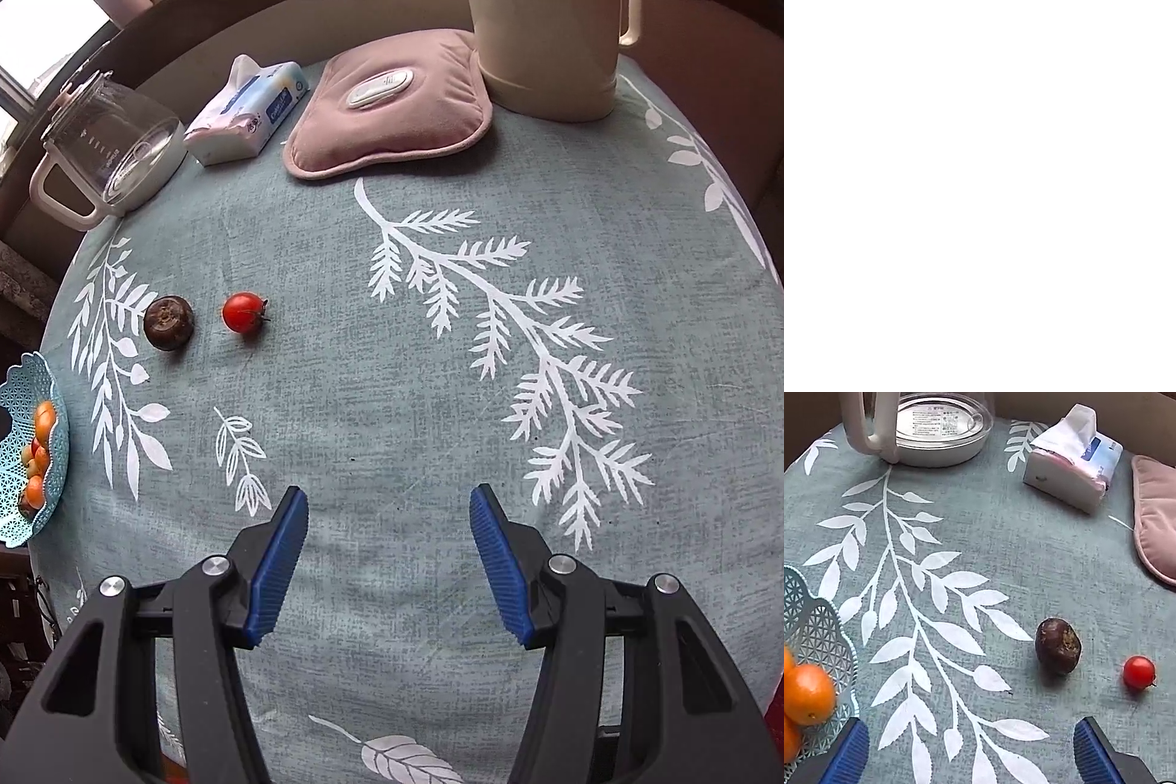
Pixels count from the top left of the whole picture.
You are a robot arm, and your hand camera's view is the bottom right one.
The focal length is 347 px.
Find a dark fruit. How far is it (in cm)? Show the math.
Position in the image: (1057, 646)
Edges: (1046, 618), (1068, 674)
Span in pixels = √((1068 − 1046)² + (674 − 618)²) = 60 px
Physical span ≈ 4.6 cm
Distance = focal length × physical span ÷ span in pixels = 347 × 4.6 ÷ 60 = 26.6 cm
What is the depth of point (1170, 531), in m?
0.328
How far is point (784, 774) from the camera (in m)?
0.201
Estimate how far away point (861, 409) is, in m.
0.277
